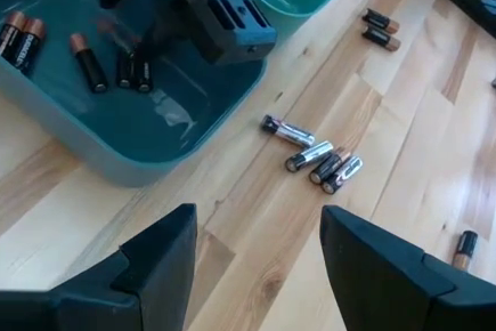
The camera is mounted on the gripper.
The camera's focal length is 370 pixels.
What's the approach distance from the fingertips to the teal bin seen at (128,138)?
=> In the gripper's forward direction, the gap from the tips to the teal bin seen at (128,138) measures 6.8 inches.
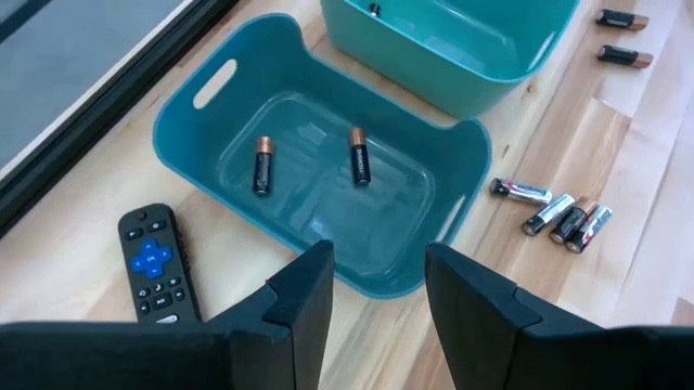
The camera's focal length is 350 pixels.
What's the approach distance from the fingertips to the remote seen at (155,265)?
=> In the gripper's forward direction, the gap from the tips to the remote seen at (155,265) measures 4.9 inches.
